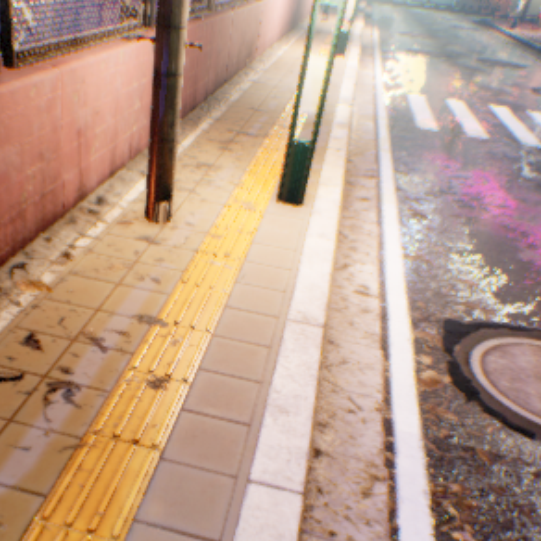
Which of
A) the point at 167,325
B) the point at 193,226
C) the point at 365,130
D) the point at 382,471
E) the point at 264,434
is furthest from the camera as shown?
the point at 365,130

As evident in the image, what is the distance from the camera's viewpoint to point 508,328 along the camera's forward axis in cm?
440

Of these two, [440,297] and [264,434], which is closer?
[264,434]

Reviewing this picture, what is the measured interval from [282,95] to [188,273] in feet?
21.8

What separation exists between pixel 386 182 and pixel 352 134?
6.81 feet

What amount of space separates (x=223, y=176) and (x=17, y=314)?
3.06 metres

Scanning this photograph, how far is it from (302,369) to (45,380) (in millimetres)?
1307

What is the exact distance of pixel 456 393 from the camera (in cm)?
354

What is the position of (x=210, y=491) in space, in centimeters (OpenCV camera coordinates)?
(-23, 87, 220)

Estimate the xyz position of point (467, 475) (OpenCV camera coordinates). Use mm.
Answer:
(946, 1005, 2902)

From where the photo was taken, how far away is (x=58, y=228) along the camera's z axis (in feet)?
13.5

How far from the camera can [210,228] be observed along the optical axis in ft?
15.2

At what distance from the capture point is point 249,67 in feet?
38.4

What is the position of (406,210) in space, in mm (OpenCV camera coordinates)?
(1325, -547, 6433)

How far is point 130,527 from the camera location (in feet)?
6.47

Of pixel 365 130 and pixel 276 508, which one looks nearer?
pixel 276 508

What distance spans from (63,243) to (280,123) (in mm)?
4758

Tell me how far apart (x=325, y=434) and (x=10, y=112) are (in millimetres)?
2456

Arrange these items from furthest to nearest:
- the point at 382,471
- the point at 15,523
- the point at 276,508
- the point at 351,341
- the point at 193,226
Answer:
the point at 193,226, the point at 351,341, the point at 382,471, the point at 276,508, the point at 15,523

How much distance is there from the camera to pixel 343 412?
3.15 meters

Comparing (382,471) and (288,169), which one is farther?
(288,169)

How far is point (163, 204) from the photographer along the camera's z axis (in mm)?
4510

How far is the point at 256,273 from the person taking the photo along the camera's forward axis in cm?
406
